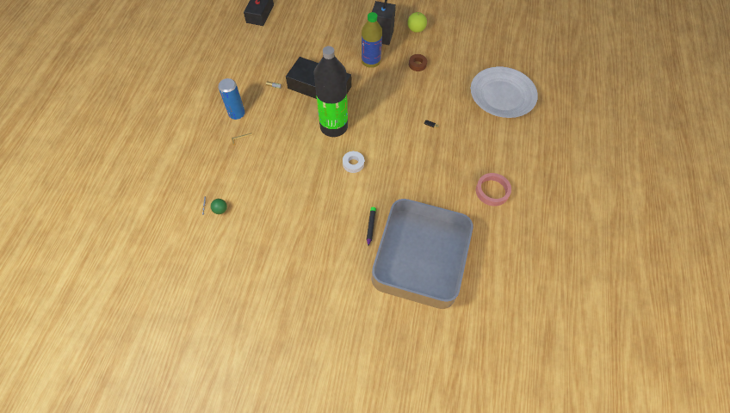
Which is more close to camera, the plate located at (x=504, y=92) or the bottle located at (x=331, y=94)? -> the bottle
Tell me how far into the scene the marker located at (x=371, y=224) sits, measured from the camera. -> 4.4 ft
Which is the more faraway one, the surface at (x=564, y=336) or the surface at (x=504, y=175)? -> the surface at (x=504, y=175)
How far off is the surface at (x=448, y=225) from whoever took this picture? -> 4.4 ft
The surface at (x=371, y=236) or the surface at (x=310, y=62), which one's closer? -> the surface at (x=371, y=236)
In this photo, does the surface at (x=724, y=160) lie less than 11 ft from the point the shot was taken from? Write 1 for yes and 0 for no. -> 1
